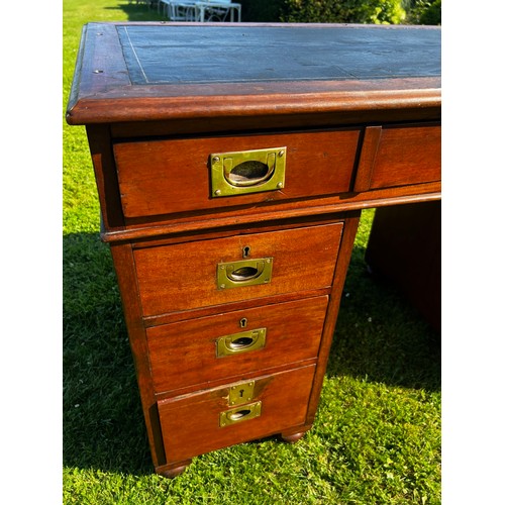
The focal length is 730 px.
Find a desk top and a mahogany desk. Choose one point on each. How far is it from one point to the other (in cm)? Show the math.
Desk top: at (251, 71), depth ≈ 115.3 cm
Mahogany desk: at (245, 202), depth ≈ 112.0 cm
Gap across the image ≈ 21.1 cm
Depth gap = 115.3 - 112.0 = 3.3 cm
Total distance = √(gap across the image² + depth gap²) = √(21.1² + 3.3²) = 21.4 cm
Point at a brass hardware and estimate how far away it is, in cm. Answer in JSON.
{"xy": [247, 172], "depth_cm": 110.0}
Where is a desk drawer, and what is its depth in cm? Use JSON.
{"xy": [194, 168], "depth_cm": 105.7}
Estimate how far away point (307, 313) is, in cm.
134.0
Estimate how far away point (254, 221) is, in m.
1.145
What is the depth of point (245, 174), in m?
1.101
